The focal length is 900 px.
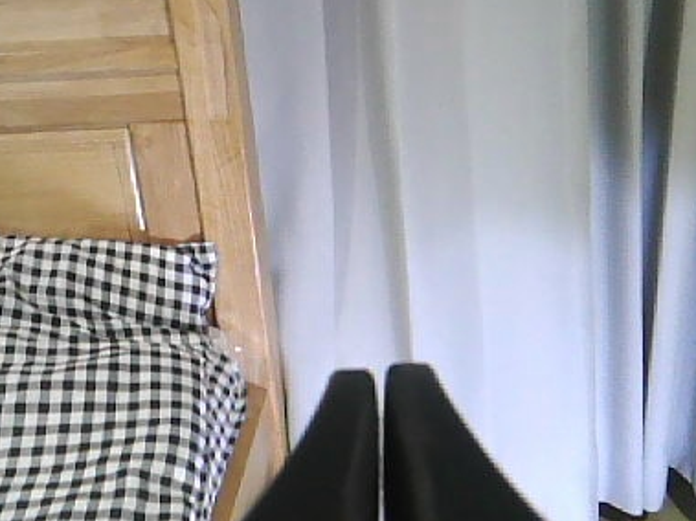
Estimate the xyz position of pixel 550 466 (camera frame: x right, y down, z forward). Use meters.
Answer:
(0.258, 0.263, 1.177)

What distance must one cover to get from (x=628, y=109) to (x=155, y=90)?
571 millimetres

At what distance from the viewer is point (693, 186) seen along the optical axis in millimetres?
1156

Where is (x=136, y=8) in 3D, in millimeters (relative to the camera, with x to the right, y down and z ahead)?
(-217, -260, 931)

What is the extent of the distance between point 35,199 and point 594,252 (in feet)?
2.244

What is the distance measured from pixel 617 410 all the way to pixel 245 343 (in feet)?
1.846

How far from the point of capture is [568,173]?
106.2 cm

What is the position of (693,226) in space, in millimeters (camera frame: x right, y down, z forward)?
(451, -44, 1180)

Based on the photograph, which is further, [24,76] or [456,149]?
[456,149]

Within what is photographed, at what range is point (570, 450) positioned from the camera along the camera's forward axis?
46.02 inches

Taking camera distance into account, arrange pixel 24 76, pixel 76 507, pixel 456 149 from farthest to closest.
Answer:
1. pixel 456 149
2. pixel 24 76
3. pixel 76 507

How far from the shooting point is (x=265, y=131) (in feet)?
3.568

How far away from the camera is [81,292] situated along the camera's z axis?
39.16 inches

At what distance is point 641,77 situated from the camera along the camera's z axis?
111.3 centimetres

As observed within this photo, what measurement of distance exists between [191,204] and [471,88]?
0.348m

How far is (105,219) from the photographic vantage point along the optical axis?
1.033 meters

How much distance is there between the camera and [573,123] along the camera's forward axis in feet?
3.420

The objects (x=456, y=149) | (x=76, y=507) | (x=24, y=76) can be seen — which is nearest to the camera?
(x=76, y=507)

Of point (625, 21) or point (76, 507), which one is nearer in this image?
point (76, 507)

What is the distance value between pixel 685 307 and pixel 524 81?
0.433 metres

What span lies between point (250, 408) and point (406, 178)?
31.7cm

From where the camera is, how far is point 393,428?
101mm
